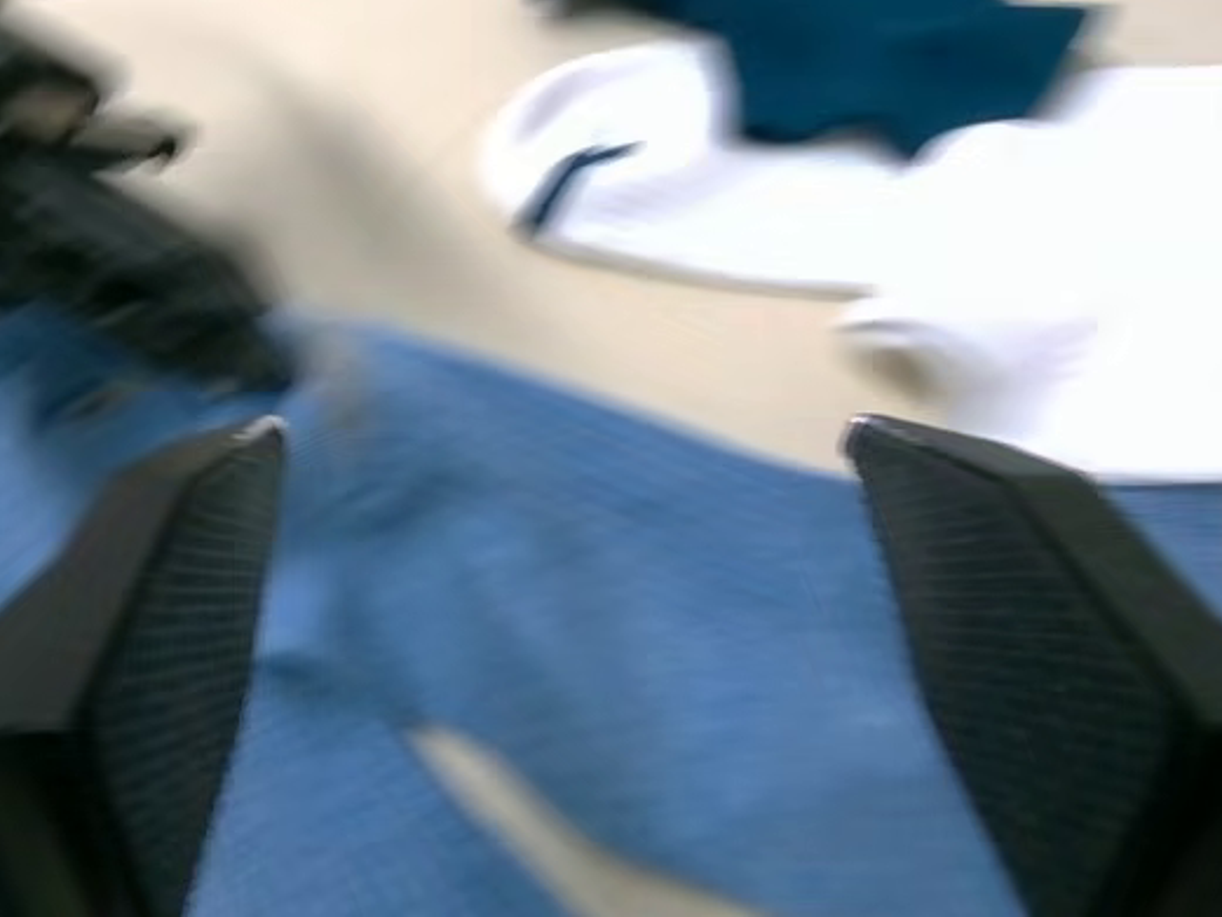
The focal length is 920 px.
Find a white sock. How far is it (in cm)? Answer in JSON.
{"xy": [615, 160], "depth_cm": 23.6}
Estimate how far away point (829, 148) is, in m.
0.23
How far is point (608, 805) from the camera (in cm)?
15.6
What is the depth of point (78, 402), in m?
0.21
